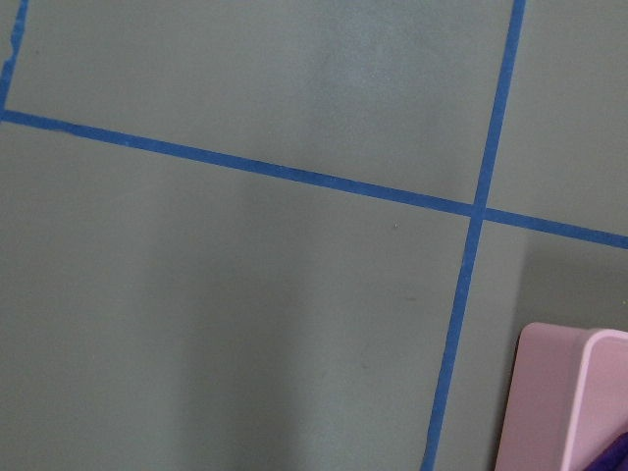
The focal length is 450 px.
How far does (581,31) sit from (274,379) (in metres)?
0.38

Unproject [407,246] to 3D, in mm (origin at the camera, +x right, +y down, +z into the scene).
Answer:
(74, 10, 363)

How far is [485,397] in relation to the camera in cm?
35.5

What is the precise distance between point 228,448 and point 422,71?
340mm

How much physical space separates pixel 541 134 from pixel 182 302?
1.046 feet

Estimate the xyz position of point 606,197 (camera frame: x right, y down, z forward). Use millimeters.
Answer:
(234, -29, 362)

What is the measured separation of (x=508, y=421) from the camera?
1.122 ft

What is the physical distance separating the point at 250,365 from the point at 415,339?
13.2cm

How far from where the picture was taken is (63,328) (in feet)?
1.19

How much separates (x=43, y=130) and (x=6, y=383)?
20.6 centimetres

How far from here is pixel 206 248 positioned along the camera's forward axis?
1.197ft

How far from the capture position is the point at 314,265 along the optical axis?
36.3cm

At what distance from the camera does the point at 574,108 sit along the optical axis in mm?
367

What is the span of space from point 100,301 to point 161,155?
5.02 inches

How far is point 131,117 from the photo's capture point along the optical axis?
0.37 meters

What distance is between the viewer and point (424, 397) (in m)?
0.36

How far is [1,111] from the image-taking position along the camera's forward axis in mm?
375

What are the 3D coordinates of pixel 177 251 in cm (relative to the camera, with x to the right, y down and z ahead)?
(-11.1, 1.4, 36.5)
